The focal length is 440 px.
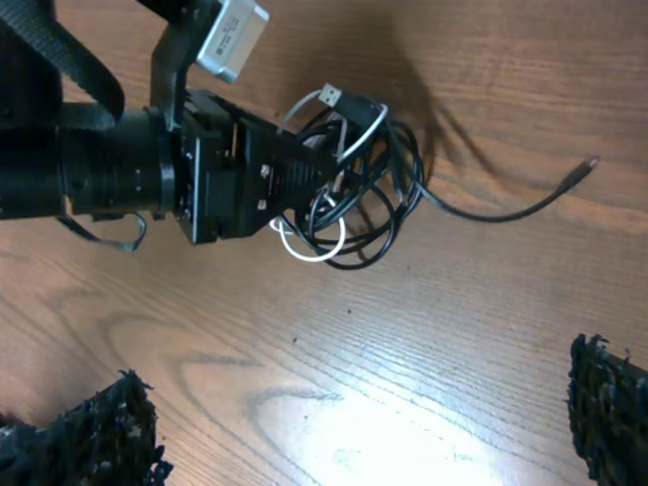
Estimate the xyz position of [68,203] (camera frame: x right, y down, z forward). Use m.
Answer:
(-0.128, -0.020, 0.225)

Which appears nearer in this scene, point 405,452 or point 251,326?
point 405,452

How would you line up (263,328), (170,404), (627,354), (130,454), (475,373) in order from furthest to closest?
(170,404), (263,328), (475,373), (627,354), (130,454)

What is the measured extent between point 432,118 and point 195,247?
26.0 cm

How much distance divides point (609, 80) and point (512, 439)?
0.258 metres

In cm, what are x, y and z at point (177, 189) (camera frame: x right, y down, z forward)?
(-8.0, -2.9, 24.3)

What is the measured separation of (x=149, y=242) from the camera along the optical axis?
0.475 meters

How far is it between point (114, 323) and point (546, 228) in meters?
0.443

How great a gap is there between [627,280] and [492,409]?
0.128 meters

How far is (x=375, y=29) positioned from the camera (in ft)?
1.217

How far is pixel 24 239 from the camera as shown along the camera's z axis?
57.7 cm

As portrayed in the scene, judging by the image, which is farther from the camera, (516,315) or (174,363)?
(174,363)

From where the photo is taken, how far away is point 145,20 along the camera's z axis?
0.503 m

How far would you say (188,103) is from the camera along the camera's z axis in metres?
0.261

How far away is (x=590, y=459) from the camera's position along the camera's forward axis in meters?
0.074

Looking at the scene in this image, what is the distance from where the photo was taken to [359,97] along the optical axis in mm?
300

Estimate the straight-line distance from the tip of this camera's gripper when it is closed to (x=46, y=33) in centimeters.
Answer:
17.3

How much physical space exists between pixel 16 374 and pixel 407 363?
1.675ft

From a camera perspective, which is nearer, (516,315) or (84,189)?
(84,189)

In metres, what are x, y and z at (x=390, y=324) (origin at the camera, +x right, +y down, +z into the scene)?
(0.054, 0.065, 0.348)

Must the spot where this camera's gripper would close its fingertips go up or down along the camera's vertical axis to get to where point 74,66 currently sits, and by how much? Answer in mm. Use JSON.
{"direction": "up", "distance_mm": 106}

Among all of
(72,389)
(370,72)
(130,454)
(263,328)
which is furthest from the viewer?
(72,389)

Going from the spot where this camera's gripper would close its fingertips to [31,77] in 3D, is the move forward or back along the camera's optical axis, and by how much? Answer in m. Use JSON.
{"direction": "forward", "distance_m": 0.083}

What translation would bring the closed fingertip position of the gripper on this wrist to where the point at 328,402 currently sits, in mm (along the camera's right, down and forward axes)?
(0, 100, 273)

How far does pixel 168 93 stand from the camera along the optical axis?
235 mm

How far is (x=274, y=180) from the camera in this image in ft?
0.865

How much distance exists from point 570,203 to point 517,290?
71mm
